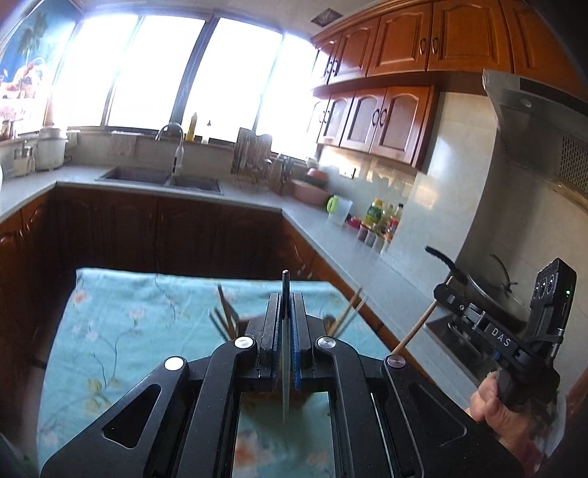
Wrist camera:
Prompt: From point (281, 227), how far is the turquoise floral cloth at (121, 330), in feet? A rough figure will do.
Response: 3

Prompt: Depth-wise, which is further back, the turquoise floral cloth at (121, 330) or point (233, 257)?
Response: point (233, 257)

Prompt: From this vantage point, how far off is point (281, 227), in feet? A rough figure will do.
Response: 4

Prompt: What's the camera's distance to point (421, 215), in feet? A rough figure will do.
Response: 3

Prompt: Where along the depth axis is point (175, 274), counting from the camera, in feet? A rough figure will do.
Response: 4

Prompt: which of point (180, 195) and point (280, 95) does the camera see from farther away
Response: point (280, 95)

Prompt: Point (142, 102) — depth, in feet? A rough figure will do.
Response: 4

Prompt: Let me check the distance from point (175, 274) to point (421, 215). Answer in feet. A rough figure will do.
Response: 4

